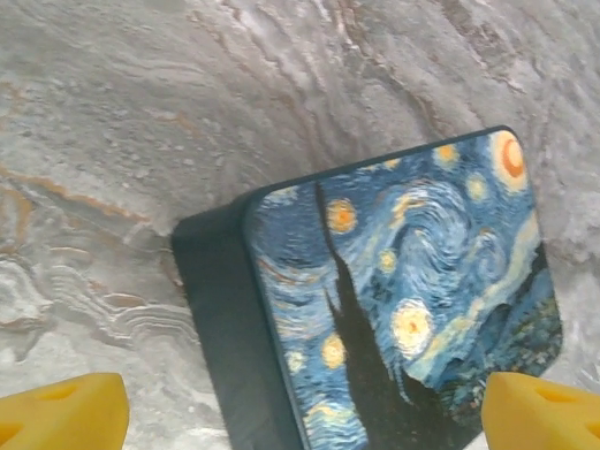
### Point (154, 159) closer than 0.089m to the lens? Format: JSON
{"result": false}

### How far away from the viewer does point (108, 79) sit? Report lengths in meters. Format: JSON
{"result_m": 0.190}

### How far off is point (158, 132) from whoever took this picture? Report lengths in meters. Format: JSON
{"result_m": 0.201}

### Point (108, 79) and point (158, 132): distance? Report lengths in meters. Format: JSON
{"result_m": 0.029}

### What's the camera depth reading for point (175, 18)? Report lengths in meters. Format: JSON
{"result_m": 0.211}

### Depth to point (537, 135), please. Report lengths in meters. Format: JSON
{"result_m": 0.409}

